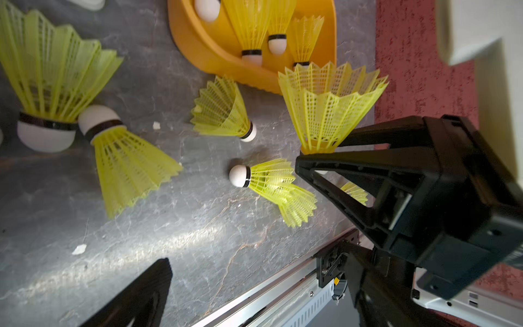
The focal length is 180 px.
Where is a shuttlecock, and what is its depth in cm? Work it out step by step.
Location: (135, 167)
Opposite edges: (87, 108), (147, 195)
Apparent span = √((147 − 87)² + (195 − 108)²) = 106 px
True span ≈ 7.7 cm
Distance = focal length × true span / apparent span = 180 × 7.7 / 106 = 13.1 cm
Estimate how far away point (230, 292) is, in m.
0.248
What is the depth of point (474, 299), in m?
0.263
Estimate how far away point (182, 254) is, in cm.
20.5
